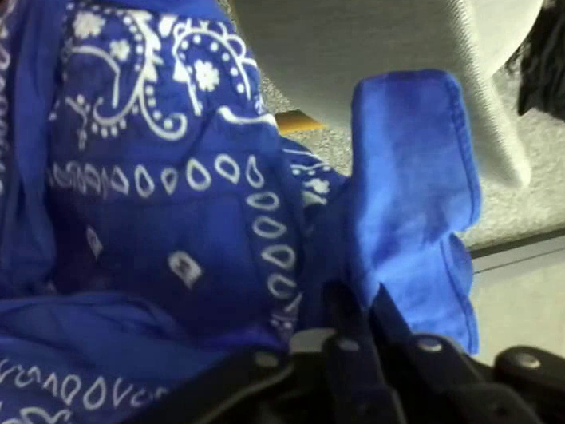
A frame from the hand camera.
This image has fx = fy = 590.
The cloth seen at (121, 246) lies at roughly 18.2cm from the camera.
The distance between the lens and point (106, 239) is 18.4cm.
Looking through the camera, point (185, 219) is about 17.7cm away.
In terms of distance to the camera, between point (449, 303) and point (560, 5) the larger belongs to point (560, 5).
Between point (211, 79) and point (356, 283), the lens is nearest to point (356, 283).
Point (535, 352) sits 12.6cm from the camera.
